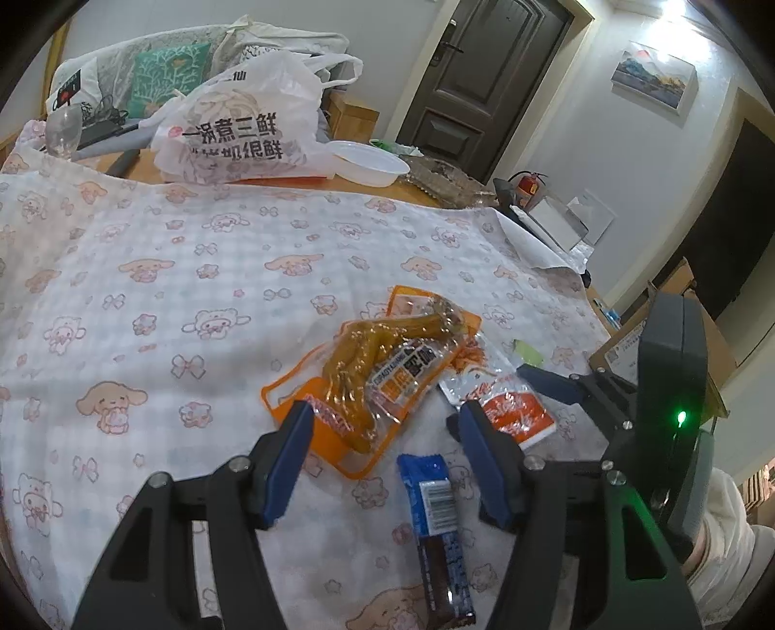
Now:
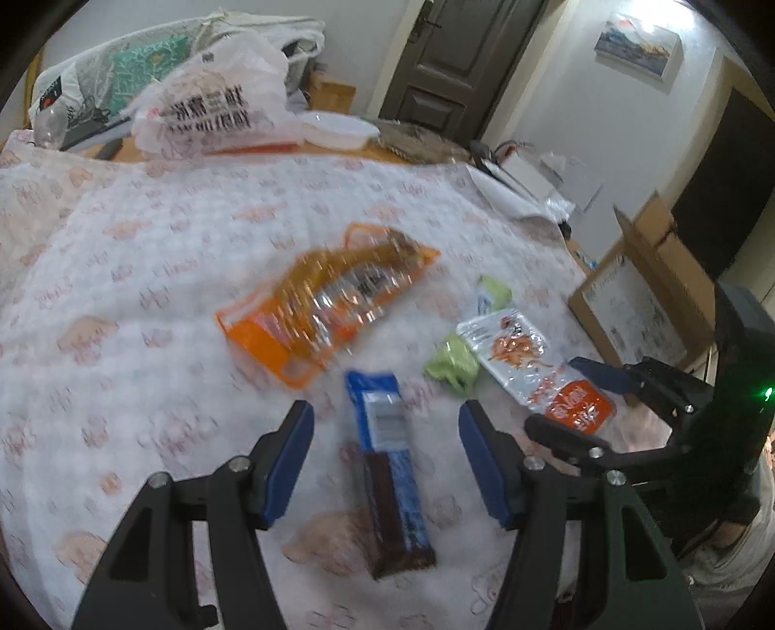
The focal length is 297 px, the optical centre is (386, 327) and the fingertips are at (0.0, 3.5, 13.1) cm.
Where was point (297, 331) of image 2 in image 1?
[351, 416]
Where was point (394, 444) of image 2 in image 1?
[447, 527]
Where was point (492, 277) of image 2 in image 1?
[524, 341]
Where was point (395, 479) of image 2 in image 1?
[448, 558]
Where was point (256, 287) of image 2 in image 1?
[300, 359]
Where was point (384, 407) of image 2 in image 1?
[437, 492]
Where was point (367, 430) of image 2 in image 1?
[424, 517]
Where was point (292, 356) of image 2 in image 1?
[347, 445]
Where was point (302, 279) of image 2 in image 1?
[353, 358]
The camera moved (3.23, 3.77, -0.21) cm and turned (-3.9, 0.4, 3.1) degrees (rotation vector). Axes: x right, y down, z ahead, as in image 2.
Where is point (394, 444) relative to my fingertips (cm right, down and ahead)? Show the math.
Match in image 1: (447, 527)
Lens distortion: too large to triangulate
Depth ≈ 13.7 cm
Right of the camera ≈ 0.4 cm
Down from the camera ≈ 5.7 cm
Offset = (right, down, depth) - fingertips = (0.4, 5.7, 13.7) - (0.0, 3.5, 13.1) = (0.4, 2.2, 0.6) cm
Between the fingers? no
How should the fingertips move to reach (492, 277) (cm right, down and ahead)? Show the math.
Match in image 1: (524, 341)
Lens distortion: too large to triangulate
Depth ≈ 26.8 cm
Right of the camera ≈ 10.1 cm
Down from the camera ≈ -4.7 cm
Offset = (right, down, depth) - fingertips = (10.1, -4.7, 26.8) - (0.0, 3.5, 13.1) = (10.1, -8.2, 13.7) cm
Between the fingers? no
